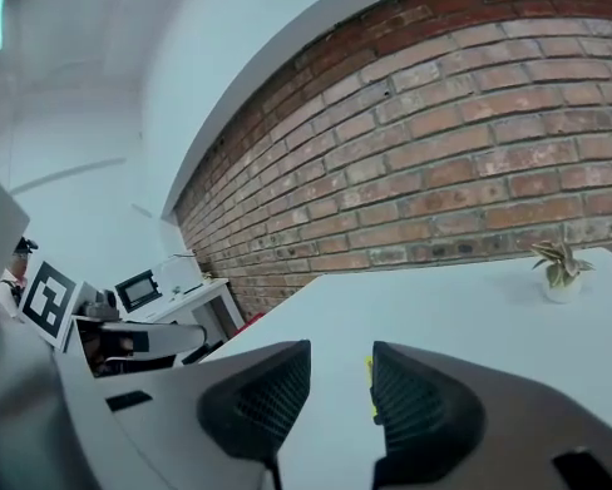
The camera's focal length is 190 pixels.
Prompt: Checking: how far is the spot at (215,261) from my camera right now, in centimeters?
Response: Somewhere near 129.9 centimeters.

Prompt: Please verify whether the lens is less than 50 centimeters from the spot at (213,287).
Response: no

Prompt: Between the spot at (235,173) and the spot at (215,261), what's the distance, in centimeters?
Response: roughly 70.9 centimeters

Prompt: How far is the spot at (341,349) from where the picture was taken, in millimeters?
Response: 264 millimeters from the camera.

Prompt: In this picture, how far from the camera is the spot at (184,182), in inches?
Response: That's 44.5 inches.

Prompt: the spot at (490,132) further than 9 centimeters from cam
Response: yes

